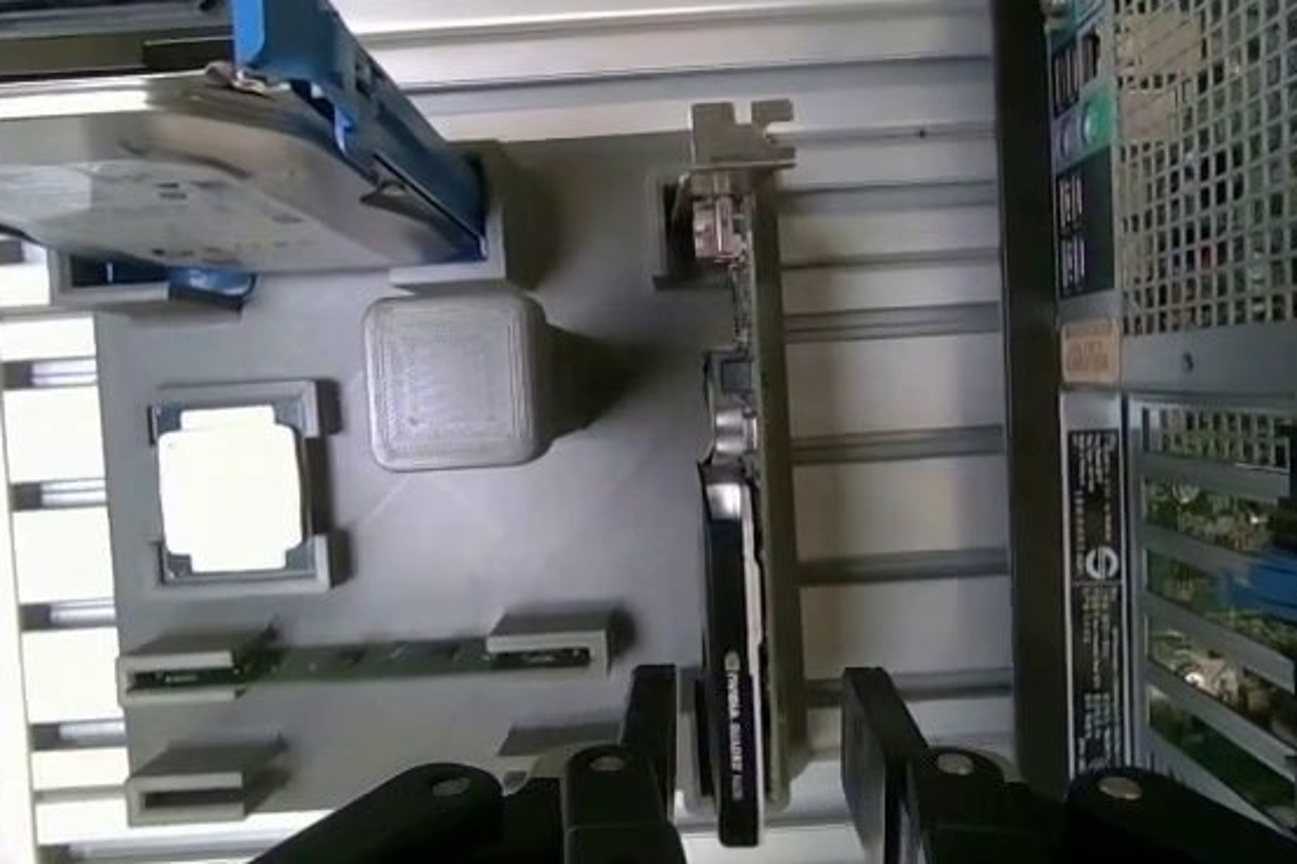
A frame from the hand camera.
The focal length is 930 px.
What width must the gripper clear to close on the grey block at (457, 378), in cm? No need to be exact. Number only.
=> 3
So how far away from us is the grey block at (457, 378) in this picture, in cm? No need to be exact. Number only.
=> 15
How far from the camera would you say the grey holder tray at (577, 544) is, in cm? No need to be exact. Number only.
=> 29
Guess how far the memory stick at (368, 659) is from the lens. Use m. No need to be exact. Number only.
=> 0.28
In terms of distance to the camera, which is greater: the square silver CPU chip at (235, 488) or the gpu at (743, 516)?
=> square silver CPU chip
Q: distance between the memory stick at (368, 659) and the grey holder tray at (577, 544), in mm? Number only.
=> 72
